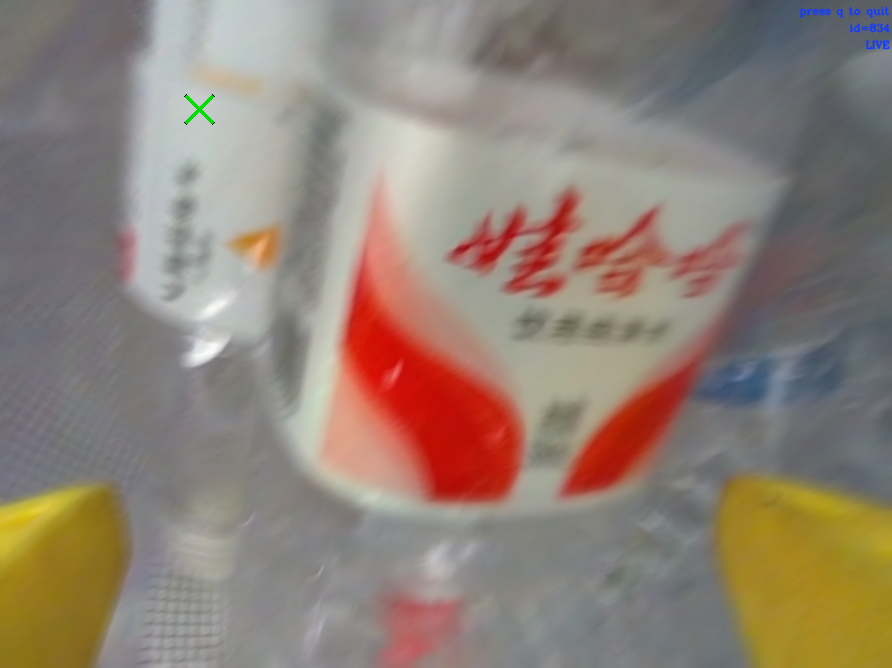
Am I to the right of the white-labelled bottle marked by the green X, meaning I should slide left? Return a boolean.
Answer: true
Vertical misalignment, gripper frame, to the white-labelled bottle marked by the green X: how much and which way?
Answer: 4.6cm up
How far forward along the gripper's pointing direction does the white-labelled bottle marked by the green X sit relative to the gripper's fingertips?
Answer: 5.0cm
